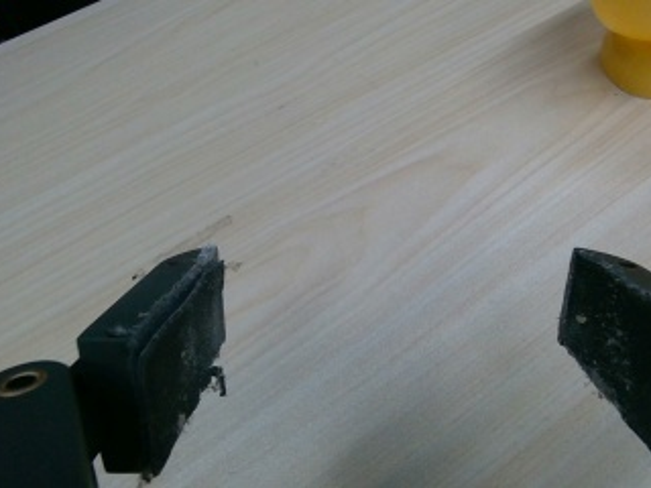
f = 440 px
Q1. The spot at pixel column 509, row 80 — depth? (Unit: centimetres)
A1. Looks like 22.4 centimetres.

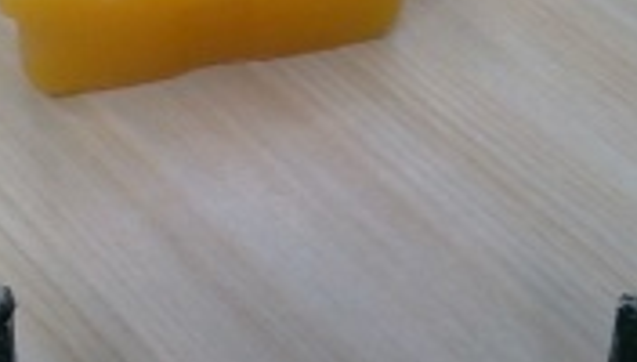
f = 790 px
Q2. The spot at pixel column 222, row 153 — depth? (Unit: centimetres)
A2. Looks like 14.6 centimetres.

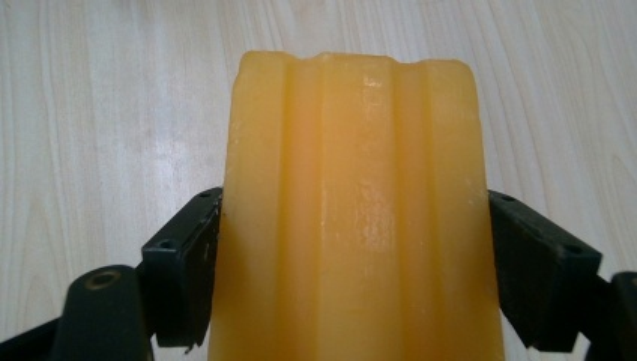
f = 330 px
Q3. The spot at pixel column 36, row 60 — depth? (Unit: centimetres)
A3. Looks like 19.7 centimetres.

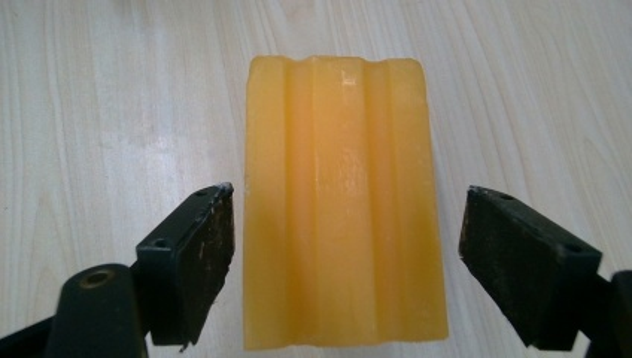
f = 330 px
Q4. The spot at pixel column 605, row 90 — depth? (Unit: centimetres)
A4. Looks like 23.0 centimetres.

